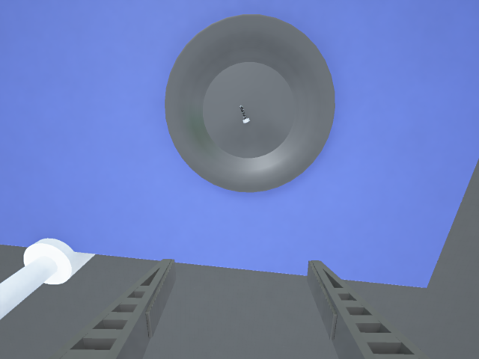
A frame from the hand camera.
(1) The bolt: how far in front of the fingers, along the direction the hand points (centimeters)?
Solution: Around 23.1 cm to go.
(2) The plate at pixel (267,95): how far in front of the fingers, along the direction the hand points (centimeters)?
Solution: Around 23.5 cm to go.
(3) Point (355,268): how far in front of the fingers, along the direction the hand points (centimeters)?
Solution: Around 24.2 cm to go.
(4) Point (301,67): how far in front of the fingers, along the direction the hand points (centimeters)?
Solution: Around 22.3 cm to go.
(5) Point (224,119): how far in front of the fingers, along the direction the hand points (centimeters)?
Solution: Around 23.9 cm to go.
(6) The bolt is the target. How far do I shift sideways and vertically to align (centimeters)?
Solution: That's 0.5 cm to the right and 8.1 cm up.
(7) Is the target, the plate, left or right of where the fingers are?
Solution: Going by the photo, right.
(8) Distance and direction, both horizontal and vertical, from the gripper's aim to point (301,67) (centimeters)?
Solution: Roughly 7.9 cm to the right and 14.7 cm up.
